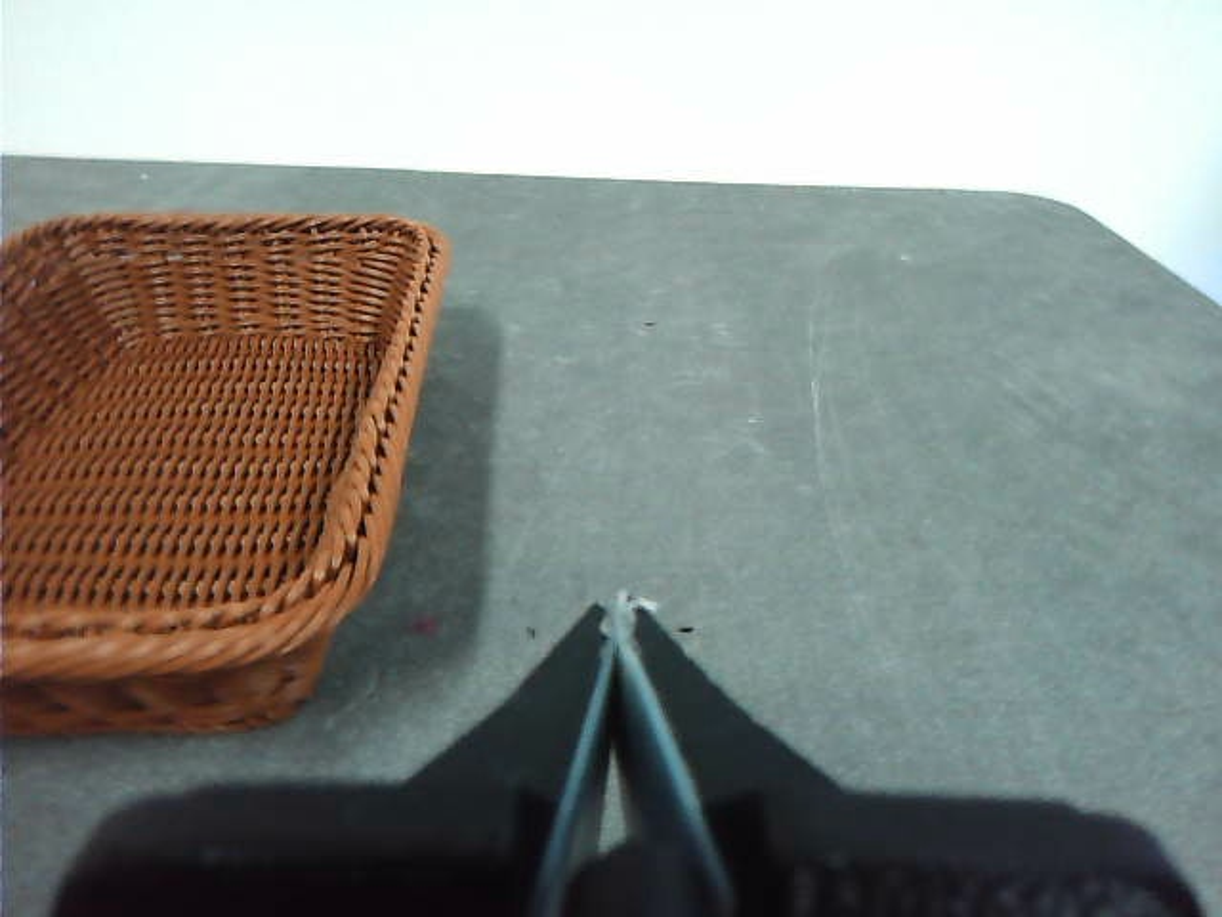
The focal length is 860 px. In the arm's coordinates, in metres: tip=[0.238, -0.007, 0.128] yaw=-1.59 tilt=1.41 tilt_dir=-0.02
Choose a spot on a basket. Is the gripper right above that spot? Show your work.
Basket: at (201, 633)
Going straight down, the gripper lands: below the image
Gap right in the image ≈ -0.100 m
Gap up in the image ≈ 0.067 m
Image right, in the arm's axes = (cos(yaw), sin(yaw)) = (cos(-1.59), sin(-1.59)) = (-0.019, -1.000)
Image up, in the arm's axes = (-sin(yaw), cos(yaw)) = (1.000, -0.019)
Move = gap right × image right + gap up × image up = -0.100 × (-0.019, -1.000) + 0.067 × (1.000, -0.019) = (0.069, 0.099) m
New position = tip + move = (0.238, -0.007) + (0.069, 0.099) = (0.307, 0.092) m
Distance to move = √(0.069² + 0.099²) = 0.121 m
Lined up (within 0.02 m)? 0.121 ≥ 0.02, so no
